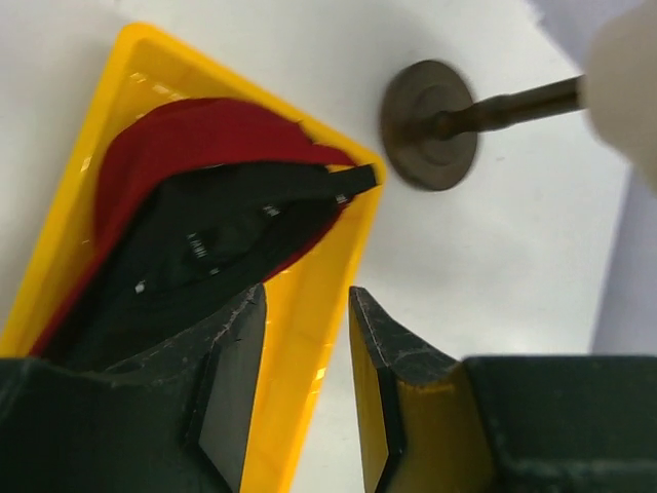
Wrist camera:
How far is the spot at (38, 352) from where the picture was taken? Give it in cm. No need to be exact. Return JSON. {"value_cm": 23}
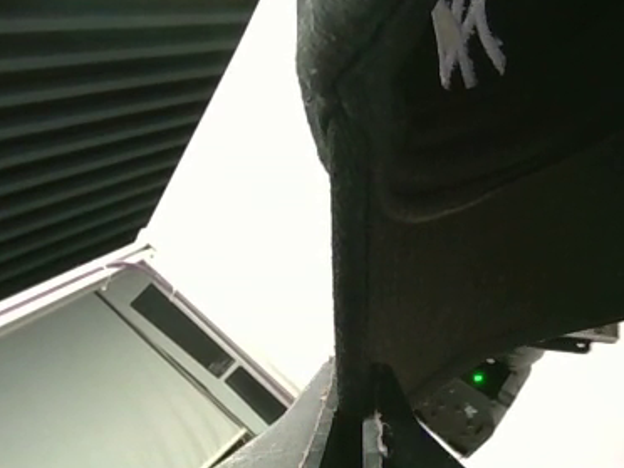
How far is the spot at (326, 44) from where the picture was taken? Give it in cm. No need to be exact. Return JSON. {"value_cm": 9}
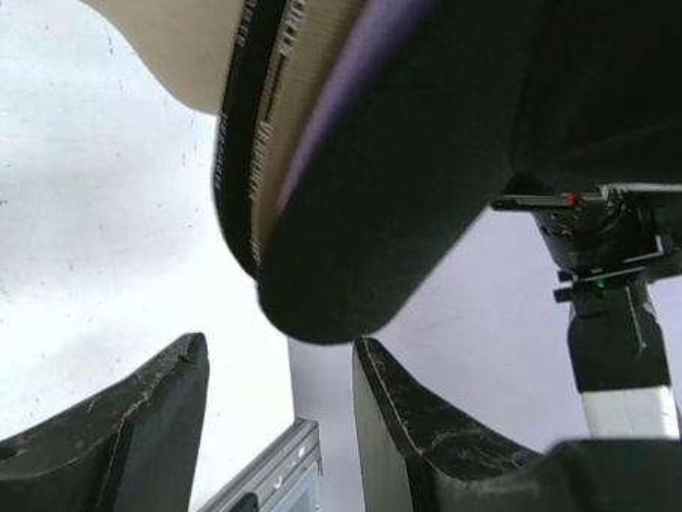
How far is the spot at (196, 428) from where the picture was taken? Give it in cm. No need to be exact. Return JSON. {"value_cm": 14}
